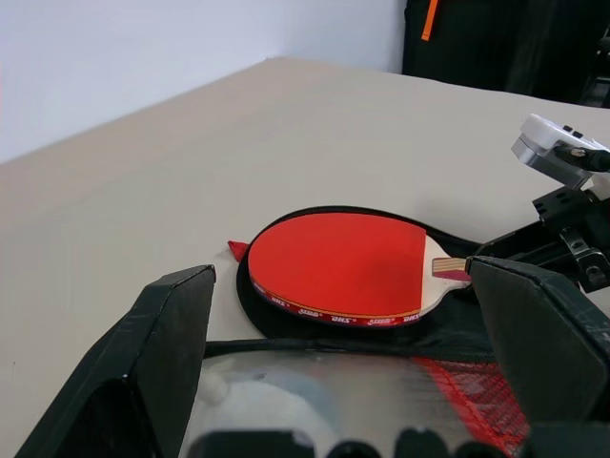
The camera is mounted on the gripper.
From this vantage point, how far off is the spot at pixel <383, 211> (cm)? 36.4 centimetres
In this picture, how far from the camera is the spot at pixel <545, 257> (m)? 0.233 metres
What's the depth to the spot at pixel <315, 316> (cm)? 26.0 centimetres
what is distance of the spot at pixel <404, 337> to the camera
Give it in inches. 10.1 inches
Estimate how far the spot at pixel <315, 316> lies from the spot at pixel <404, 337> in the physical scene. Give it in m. 0.062 metres
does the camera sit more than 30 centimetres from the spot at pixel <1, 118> Yes
